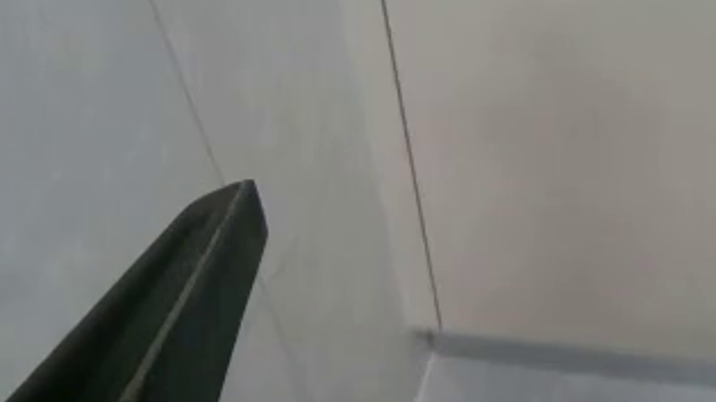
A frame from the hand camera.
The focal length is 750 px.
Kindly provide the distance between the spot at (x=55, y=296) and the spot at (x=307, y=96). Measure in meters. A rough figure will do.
0.25m
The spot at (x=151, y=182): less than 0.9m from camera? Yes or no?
Yes
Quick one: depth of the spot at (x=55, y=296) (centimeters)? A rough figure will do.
34cm
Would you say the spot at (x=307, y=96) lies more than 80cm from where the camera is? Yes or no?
No
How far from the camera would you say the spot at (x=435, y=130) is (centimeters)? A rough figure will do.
62cm
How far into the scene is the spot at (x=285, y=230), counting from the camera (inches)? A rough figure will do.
21in
